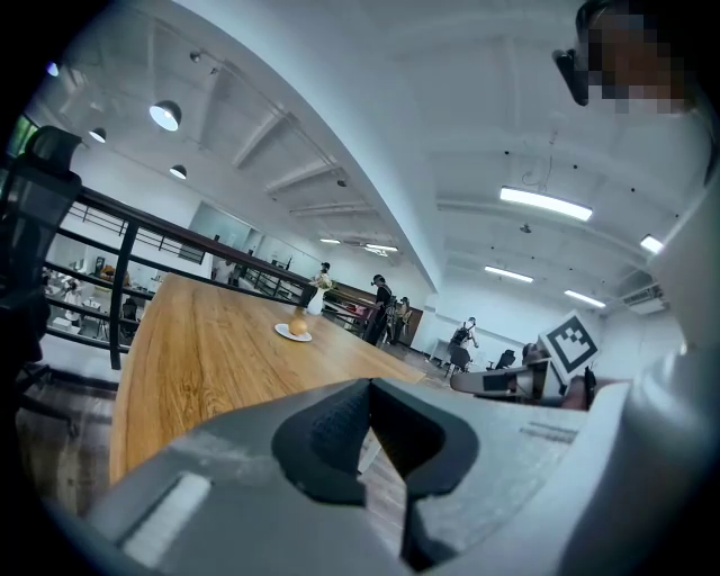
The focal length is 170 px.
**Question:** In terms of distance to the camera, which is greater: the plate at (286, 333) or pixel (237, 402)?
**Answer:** plate at (286, 333)

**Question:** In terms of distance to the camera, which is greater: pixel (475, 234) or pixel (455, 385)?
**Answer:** pixel (475, 234)

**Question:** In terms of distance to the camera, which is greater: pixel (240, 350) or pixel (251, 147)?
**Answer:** pixel (251, 147)

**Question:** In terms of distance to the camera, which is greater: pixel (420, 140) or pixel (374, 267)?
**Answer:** pixel (374, 267)

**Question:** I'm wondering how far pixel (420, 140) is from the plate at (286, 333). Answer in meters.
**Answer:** 3.12

